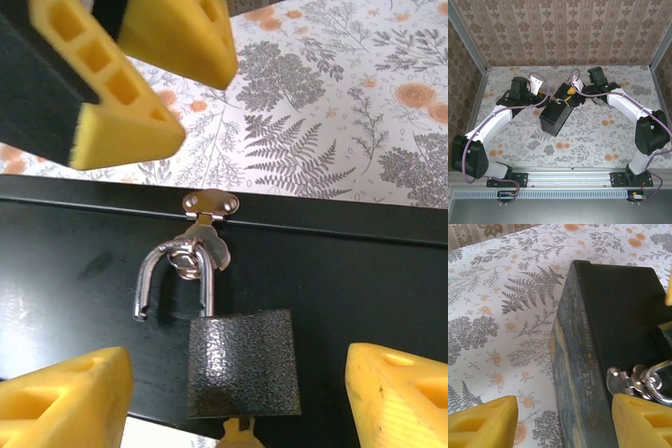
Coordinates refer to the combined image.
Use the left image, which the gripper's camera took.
right shift needed to reach the black box at [34, 308]? Write 1 for yes and 0 for no.

0

Along the approach axis, how far is the black box at [34, 308] ahead of the jaws?

approx. 0.040 m

In end-effector terms, how much left/right and up/down until the tool tip points at the padlock at [241, 364]?

0.001 m right, 0.002 m down

